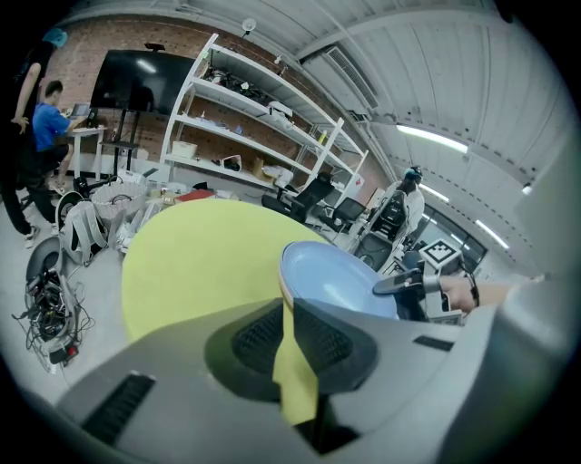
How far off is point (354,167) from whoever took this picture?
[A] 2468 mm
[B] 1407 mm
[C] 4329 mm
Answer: A
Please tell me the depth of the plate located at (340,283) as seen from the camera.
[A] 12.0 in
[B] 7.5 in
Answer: A
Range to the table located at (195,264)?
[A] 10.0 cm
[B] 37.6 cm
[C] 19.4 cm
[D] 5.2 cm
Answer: C
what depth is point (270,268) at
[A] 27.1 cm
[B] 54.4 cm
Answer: A
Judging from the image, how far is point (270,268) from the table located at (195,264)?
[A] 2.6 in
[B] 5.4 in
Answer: B
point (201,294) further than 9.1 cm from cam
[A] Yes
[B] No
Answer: A
